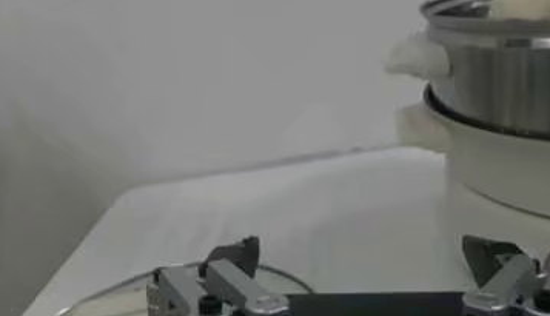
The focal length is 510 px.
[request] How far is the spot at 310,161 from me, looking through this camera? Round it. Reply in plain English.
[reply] About 73 centimetres.
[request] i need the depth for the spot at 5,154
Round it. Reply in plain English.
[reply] It's 77 centimetres away.
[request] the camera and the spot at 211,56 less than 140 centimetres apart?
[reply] yes
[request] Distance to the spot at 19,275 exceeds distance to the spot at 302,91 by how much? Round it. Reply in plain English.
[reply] About 14 centimetres further away.
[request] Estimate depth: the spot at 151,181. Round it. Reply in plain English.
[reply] The spot at 151,181 sits about 77 centimetres away.
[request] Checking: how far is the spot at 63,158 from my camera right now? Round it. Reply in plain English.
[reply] That's 77 centimetres.
